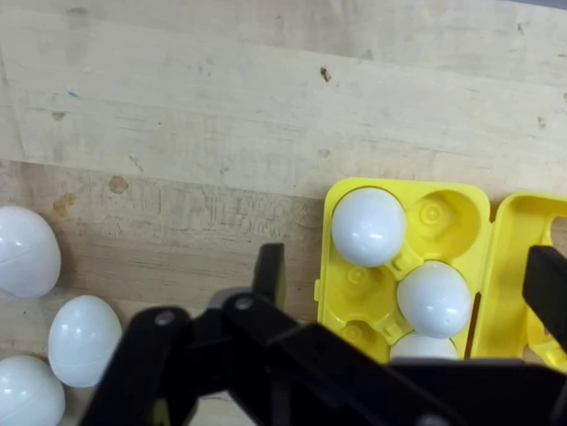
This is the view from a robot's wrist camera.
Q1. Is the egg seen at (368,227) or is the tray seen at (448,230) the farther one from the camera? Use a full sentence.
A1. Looking at the egg seen at (368,227) and the tray seen at (448,230), the one further back is the tray.

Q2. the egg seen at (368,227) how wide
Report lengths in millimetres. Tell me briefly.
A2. The egg seen at (368,227) is approximately 44 millimeters in width.

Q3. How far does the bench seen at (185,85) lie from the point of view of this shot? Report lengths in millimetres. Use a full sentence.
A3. Looking through the camera, the bench seen at (185,85) is about 279 millimeters away.

